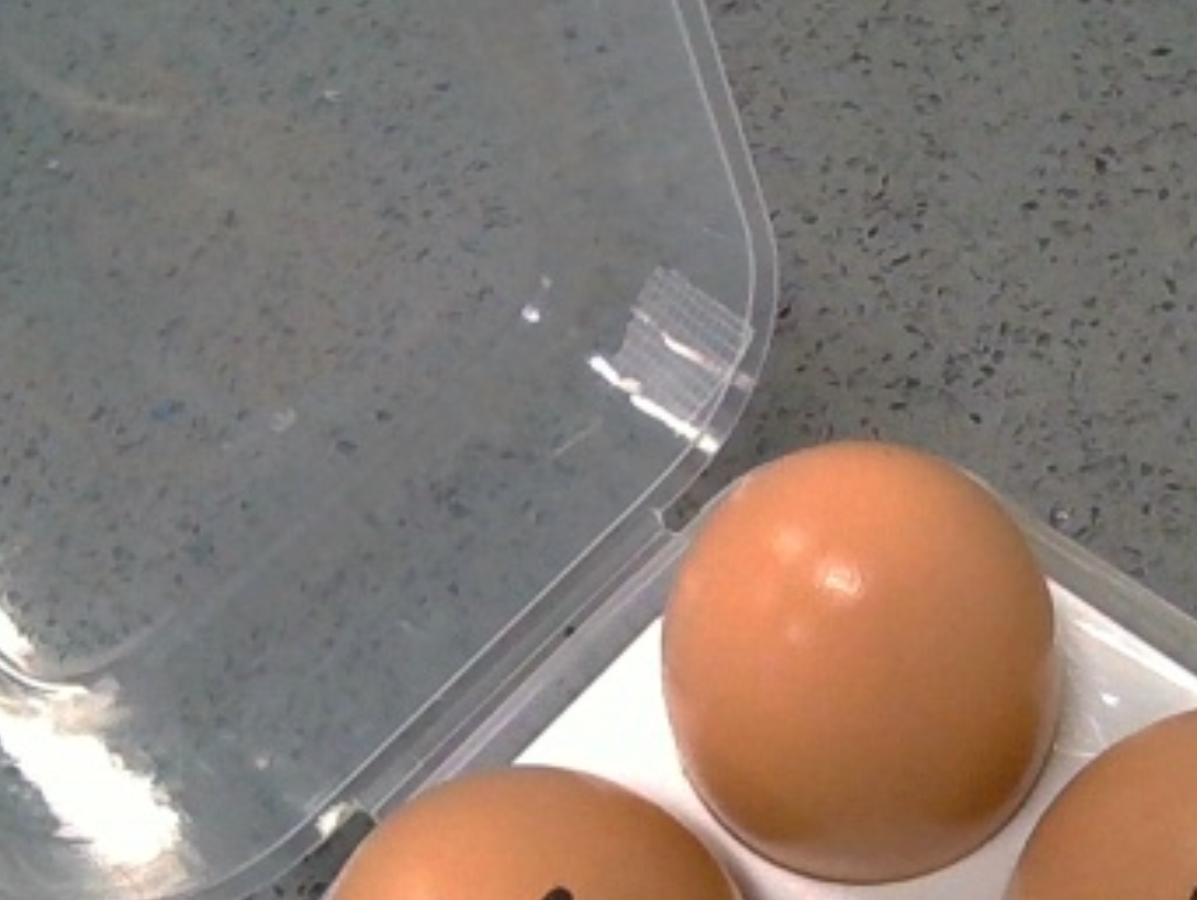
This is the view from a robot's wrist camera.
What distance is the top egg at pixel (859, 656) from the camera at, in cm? 13.1
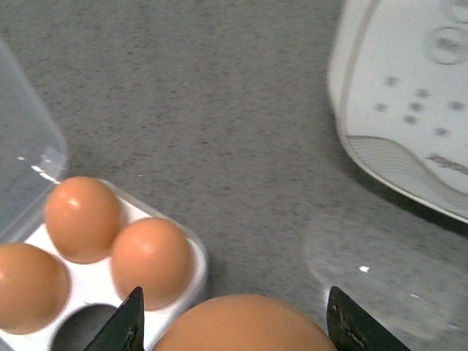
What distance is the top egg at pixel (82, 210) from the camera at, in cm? 21.5
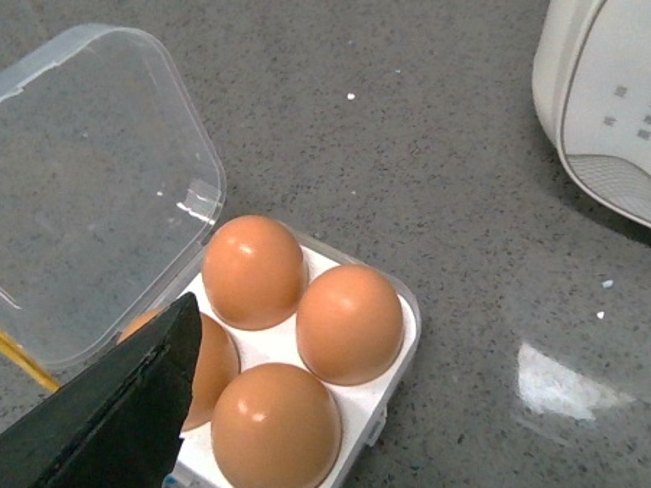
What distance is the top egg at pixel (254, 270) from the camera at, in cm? 22.5
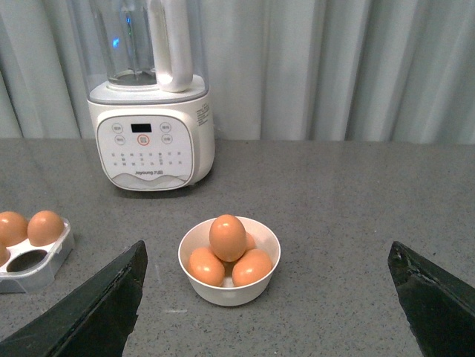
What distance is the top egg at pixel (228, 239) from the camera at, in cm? 32.3
